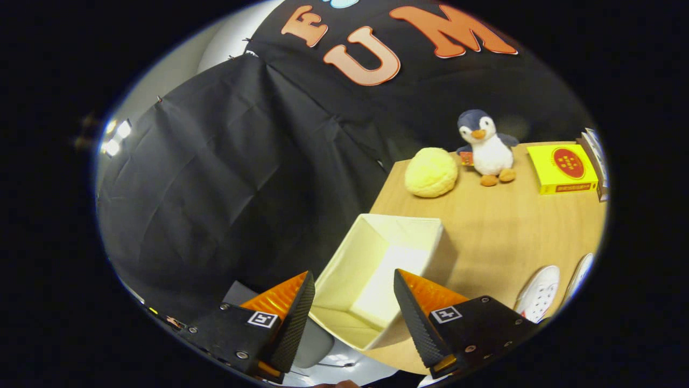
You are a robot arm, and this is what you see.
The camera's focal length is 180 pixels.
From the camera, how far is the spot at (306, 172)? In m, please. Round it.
About 0.94 metres.

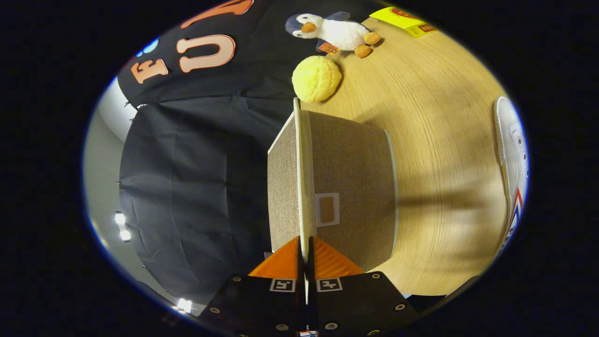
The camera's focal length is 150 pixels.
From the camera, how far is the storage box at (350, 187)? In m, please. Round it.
About 0.18 metres.

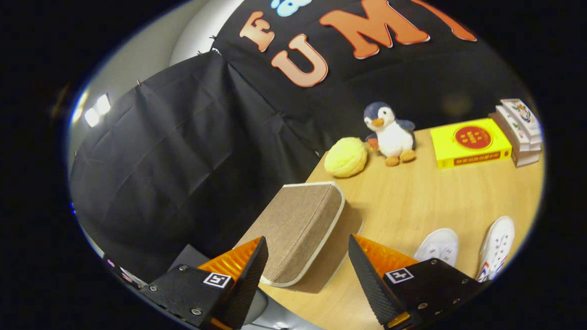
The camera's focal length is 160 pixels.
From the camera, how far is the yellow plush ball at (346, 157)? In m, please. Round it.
About 0.54 metres.

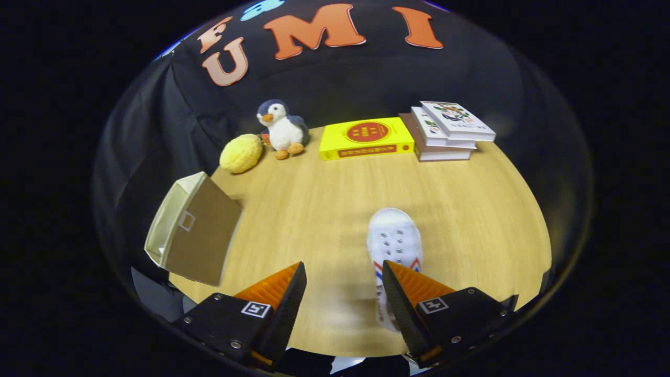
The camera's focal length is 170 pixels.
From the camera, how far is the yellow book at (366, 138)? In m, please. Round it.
About 0.46 metres.

